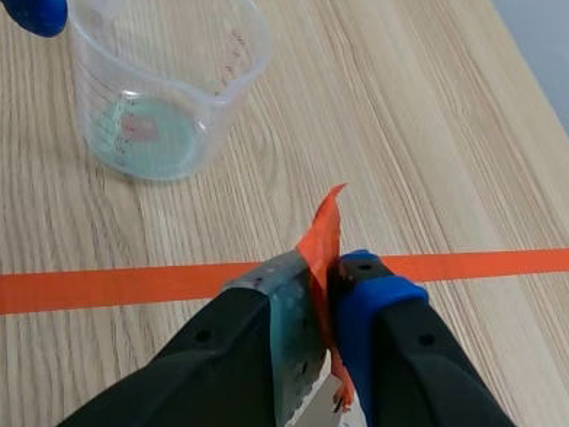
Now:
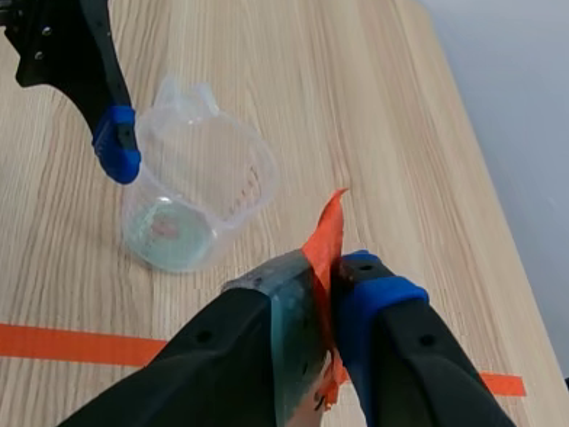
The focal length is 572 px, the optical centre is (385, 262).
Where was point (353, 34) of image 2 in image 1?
out of view
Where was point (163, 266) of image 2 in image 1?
[146, 176]
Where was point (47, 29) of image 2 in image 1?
out of view
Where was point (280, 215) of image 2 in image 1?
[277, 97]
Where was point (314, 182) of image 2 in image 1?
[309, 52]
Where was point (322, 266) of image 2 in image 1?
on the gripper
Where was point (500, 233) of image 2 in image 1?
[529, 88]
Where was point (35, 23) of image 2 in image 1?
out of view
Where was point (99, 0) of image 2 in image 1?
out of view
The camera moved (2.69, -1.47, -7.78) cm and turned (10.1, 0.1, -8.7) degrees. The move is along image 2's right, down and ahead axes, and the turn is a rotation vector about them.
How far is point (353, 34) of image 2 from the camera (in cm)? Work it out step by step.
Same point in image 1: out of view, so can't triangulate
Estimated depth ≈ 74.4 cm
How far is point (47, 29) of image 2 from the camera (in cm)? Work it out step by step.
Same point in image 1: out of view, so can't triangulate
Estimated depth ≈ 24.3 cm
